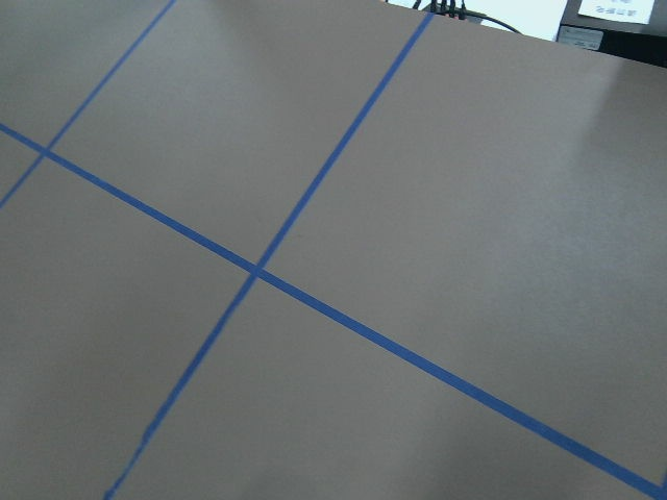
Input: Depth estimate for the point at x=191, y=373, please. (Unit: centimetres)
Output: I'd say 49.3 cm.
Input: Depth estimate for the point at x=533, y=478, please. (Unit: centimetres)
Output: I'd say 38.8 cm.
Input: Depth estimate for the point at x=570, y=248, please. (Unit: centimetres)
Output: I'd say 45.7 cm.
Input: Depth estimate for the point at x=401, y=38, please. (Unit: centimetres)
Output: I'd say 61.8 cm.
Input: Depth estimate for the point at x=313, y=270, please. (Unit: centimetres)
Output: I'd say 51.0 cm.
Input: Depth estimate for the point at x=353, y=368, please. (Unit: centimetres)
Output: I'd say 45.7 cm.
